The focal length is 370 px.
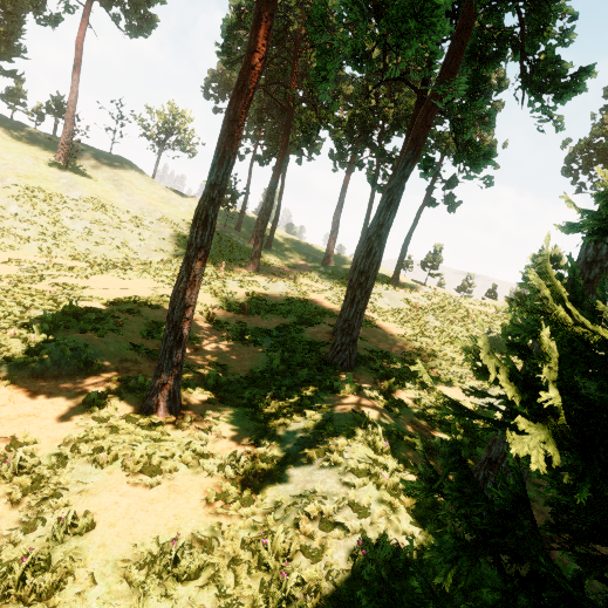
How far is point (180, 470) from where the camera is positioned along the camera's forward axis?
695cm

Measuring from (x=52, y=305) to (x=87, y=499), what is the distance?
11.1 metres

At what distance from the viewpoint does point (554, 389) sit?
6.17 ft

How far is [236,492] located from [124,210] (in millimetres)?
34687

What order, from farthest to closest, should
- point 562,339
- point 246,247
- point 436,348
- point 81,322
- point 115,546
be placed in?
point 246,247 > point 436,348 > point 81,322 > point 115,546 > point 562,339

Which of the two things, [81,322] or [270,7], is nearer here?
[270,7]

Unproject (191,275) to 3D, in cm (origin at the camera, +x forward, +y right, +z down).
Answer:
(870, -258, -64)

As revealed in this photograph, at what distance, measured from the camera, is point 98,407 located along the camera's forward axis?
8.75 metres

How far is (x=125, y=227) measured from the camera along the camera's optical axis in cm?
3279

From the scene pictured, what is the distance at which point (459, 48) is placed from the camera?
1206 cm

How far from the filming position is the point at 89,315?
43.5ft

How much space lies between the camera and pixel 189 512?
5.97 m

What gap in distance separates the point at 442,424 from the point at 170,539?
325 inches

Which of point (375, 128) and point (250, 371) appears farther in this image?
point (375, 128)

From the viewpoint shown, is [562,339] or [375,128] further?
[375,128]

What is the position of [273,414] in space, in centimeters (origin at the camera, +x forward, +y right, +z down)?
(958, -77, 281)

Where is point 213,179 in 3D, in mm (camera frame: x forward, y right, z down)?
(8462, -2011, -2772)

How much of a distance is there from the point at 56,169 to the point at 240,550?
44.2m

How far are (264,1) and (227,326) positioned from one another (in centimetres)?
1217

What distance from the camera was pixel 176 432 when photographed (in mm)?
8190

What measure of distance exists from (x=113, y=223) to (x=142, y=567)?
106 feet

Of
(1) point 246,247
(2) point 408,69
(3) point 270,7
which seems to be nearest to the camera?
(3) point 270,7

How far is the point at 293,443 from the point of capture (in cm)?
825
